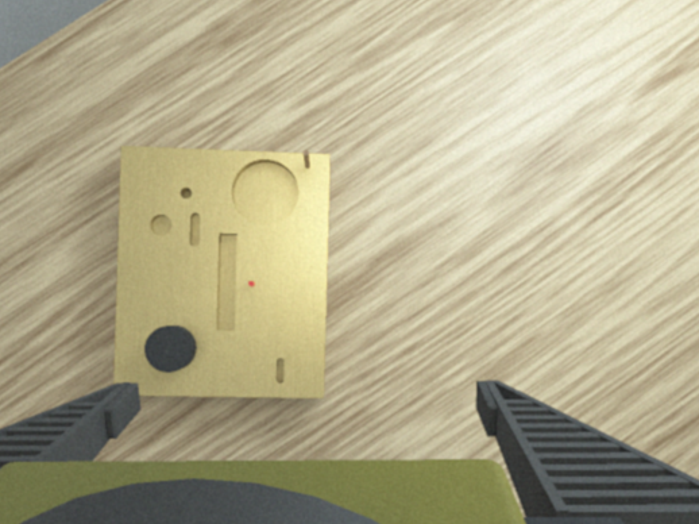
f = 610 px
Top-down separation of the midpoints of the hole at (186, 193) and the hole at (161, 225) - 3.3 cm
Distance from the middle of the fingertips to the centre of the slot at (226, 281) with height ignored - 8.9 cm
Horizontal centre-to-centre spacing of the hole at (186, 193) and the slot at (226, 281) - 7.9 cm
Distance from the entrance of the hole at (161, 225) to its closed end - 0.8 cm
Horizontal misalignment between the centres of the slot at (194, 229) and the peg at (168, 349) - 9.7 cm
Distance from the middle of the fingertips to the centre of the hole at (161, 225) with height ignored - 15.8 cm
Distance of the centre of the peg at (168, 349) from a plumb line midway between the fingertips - 11.9 cm
